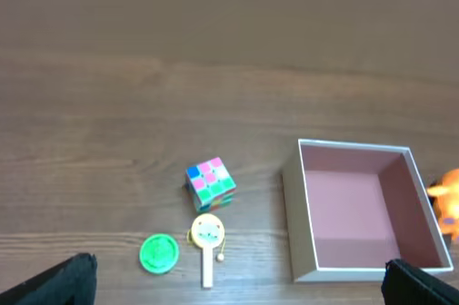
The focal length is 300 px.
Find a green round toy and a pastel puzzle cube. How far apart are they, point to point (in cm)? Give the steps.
Green round toy: pixel (160, 249), depth ~ 40.5 cm
Pastel puzzle cube: pixel (210, 185), depth ~ 42.5 cm
Offset across the image ~ 10.9 cm
Depth offset = 42.5 - 40.5 = 2.0 cm
Straight-line distance = sqrt(offset across the image**2 + depth offset**2) = sqrt(10.9**2 + 2.0**2) = 11.1 cm
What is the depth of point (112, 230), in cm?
42.6
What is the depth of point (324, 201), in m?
0.504
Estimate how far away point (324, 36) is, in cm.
59.7
